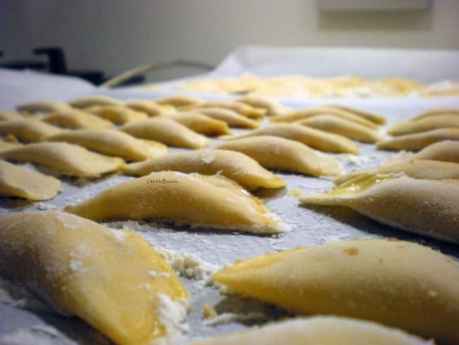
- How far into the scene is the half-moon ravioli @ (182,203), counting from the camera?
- Roughly 221 millimeters from the viewpoint.
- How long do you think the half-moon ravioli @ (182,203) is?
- Estimated 70 millimeters.
